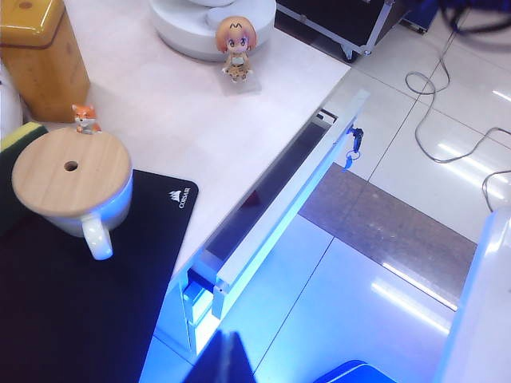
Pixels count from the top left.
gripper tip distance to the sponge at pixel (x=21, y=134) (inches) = 15
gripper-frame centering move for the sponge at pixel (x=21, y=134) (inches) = left 9, then down 2
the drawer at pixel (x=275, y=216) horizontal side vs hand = right
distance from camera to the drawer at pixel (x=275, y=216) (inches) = 18
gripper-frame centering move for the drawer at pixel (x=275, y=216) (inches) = right 1, then down 6
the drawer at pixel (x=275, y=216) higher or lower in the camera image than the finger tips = higher
